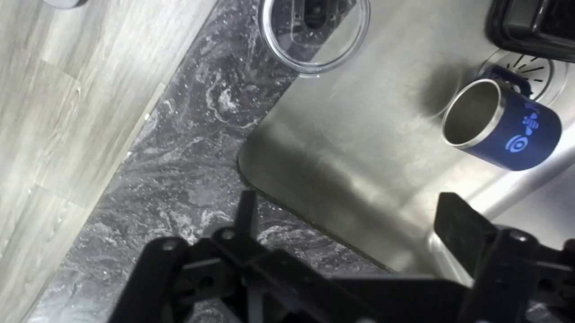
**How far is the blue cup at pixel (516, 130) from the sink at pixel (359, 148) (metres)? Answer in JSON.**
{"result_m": 0.191}

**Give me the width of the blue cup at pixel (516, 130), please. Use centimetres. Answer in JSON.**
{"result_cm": 8.9}

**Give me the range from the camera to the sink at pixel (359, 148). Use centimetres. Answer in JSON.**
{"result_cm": 48.7}

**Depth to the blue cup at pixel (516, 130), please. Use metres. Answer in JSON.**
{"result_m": 0.387}

